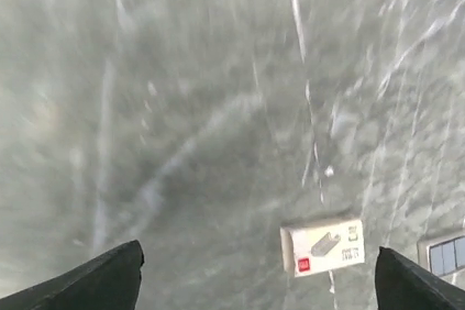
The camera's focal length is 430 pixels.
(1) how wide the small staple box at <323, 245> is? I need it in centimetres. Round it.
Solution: 3 centimetres.
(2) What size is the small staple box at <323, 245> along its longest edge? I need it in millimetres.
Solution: 56 millimetres.
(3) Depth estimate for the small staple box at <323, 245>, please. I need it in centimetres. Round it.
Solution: 28 centimetres.
